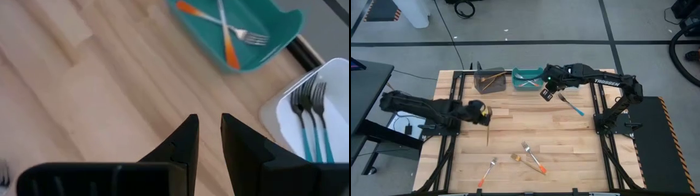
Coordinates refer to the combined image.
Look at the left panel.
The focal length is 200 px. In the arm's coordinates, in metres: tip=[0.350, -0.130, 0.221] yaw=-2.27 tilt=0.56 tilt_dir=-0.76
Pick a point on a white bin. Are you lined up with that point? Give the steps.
White bin: at (342, 128)
Where the gripper would land: (194, 124)
Offset right in the picture: about 0.256 m
Offset up in the picture: about -0.007 m
Picture right, in the arm's axes = (cos(yaw), sin(yaw)) = (cos(-2.27), sin(-2.27)) = (-0.644, -0.765)
Picture up, in the arm's axes = (-sin(yaw), cos(yaw)) = (0.765, -0.644)
Move = offset right * picture right + offset up * picture up = 0.256 * (-0.644, -0.765) + (-0.007) * (0.765, -0.644) = (-0.170, -0.191) m
New position = tip + move = (0.350, -0.130) + (-0.170, -0.191) = (0.180, -0.321) m
Length of the move = sqrt((-0.170)^2 + (-0.191)^2) = 0.256 m
Lined up (within 0.02 m)? 0.256 >= 0.02, so no
